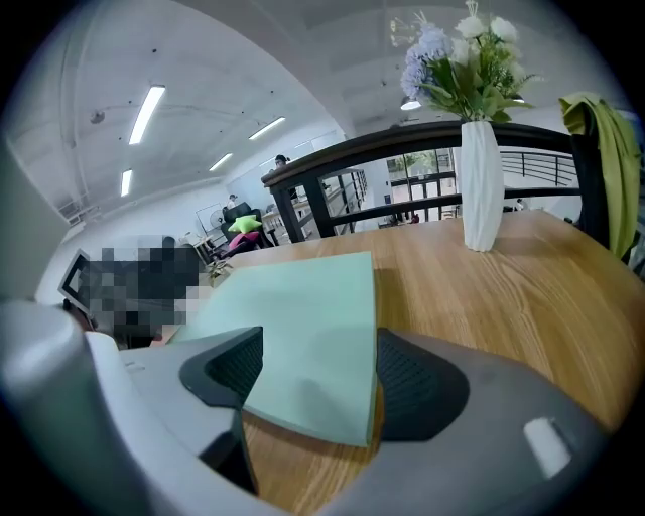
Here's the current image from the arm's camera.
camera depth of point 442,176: 523.1 centimeters
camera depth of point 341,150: 40.4 centimeters
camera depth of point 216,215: 527.4 centimeters
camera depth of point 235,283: 22.8 centimeters
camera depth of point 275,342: 12.3 centimeters
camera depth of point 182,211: 414.3 centimeters
